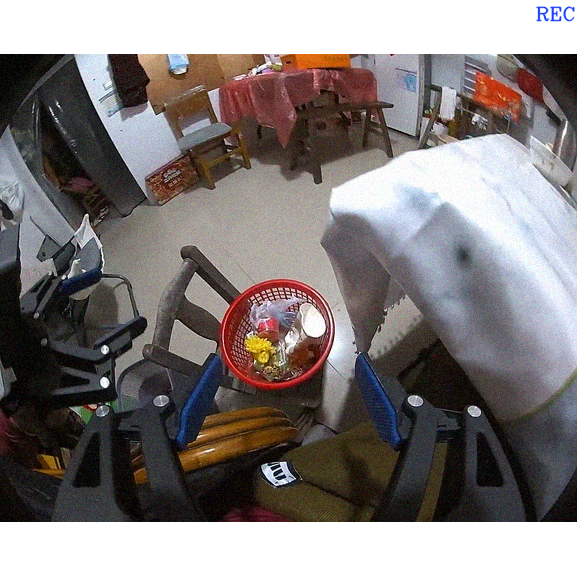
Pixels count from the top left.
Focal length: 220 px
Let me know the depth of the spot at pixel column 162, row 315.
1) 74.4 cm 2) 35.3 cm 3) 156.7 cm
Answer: 2)
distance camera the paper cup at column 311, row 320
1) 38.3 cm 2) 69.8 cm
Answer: 1)
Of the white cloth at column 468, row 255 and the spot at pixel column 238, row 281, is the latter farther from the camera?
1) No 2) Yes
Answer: 2)
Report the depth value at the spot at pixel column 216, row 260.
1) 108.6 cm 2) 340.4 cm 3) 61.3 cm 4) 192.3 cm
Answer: 1)
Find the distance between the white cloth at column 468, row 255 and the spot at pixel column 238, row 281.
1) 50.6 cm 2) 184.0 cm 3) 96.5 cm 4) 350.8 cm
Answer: 3)
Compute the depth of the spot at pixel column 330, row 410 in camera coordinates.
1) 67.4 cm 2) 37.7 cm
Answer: 1)
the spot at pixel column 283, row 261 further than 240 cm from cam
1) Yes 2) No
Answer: 2)
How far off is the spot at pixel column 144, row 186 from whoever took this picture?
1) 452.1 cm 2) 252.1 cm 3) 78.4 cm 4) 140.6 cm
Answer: 4)
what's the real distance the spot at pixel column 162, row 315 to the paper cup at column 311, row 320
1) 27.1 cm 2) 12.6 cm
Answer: 1)
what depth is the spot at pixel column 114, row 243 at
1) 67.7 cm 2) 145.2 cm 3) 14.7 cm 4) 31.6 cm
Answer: 2)
